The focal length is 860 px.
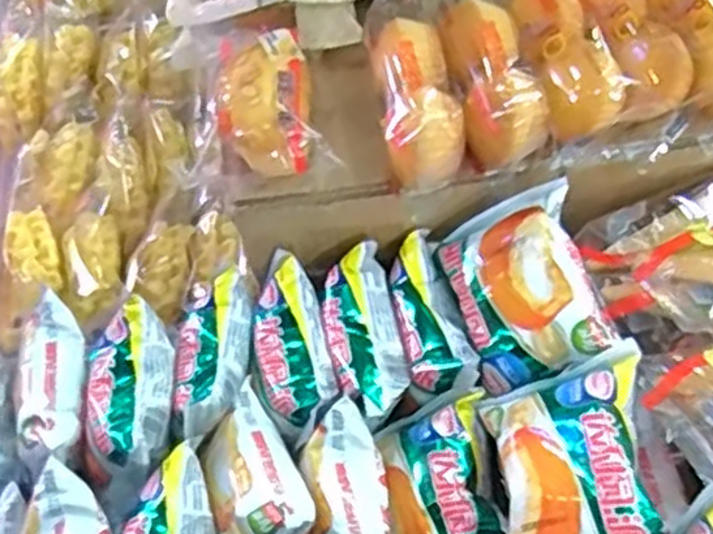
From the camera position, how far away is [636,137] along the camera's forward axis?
435 millimetres

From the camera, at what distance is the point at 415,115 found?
40.4cm

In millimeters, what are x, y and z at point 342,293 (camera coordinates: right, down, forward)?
(-7, 14, 445)

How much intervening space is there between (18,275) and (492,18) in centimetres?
31.1

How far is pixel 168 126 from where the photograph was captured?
1.956 ft

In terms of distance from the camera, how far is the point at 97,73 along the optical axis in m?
0.630

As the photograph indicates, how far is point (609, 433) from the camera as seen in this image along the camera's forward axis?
1.162 ft

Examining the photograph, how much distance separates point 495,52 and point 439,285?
12.1 centimetres

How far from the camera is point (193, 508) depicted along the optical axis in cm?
38.8

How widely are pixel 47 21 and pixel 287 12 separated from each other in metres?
0.247

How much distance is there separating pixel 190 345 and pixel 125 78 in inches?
10.99

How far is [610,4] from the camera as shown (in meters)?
0.439

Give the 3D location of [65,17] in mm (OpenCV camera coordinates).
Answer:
(-217, -186, 646)

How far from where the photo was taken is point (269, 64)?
16.97 inches

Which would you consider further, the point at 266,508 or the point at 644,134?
the point at 644,134

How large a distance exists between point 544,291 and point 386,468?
113 millimetres

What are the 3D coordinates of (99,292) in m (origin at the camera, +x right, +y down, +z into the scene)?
(-0.157, 0.016, 0.530)

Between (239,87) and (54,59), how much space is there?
255mm

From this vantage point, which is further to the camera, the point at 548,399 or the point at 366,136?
the point at 366,136

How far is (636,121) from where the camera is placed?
16.93 inches

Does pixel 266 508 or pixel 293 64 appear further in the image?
pixel 293 64
